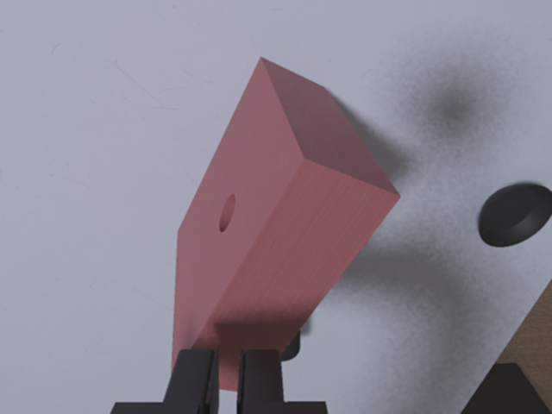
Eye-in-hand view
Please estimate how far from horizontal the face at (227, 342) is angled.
about 0°
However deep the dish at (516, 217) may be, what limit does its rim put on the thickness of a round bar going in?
about 0.053 m
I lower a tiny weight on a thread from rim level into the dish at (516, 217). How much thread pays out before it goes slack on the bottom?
about 0.011 m
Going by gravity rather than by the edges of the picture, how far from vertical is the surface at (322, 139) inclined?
about 0°
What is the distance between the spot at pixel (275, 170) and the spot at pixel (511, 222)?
about 0.240 m
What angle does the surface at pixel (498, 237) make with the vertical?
about 33°
